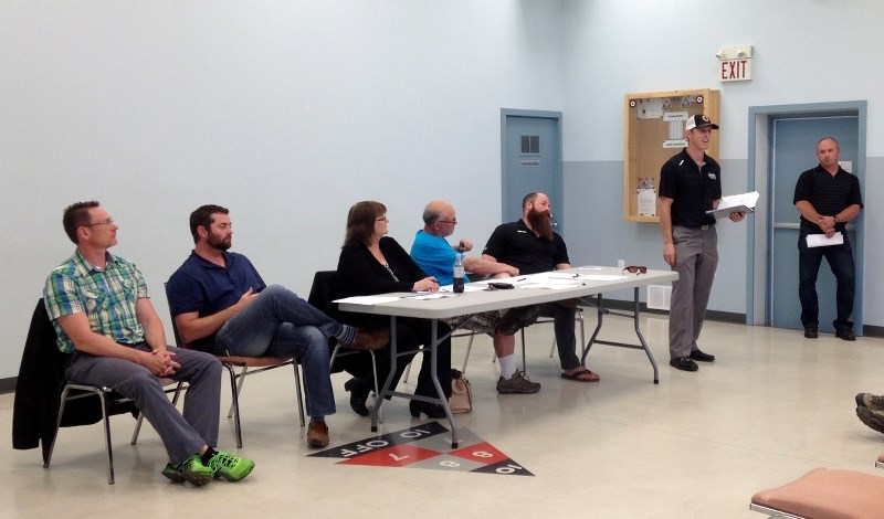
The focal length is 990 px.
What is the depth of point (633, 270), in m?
5.928
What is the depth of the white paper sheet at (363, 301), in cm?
473.0
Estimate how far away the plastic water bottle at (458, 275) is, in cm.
501.2
